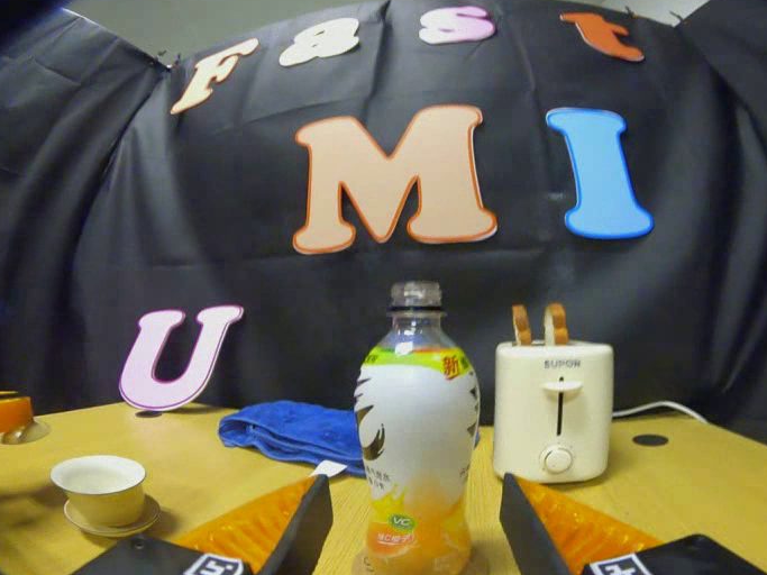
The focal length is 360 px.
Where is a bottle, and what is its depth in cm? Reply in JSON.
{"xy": [414, 409], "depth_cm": 15.8}
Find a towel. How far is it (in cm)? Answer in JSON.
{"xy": [300, 431], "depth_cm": 46.6}
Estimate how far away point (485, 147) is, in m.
0.58
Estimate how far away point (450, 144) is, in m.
0.59
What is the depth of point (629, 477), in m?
0.34
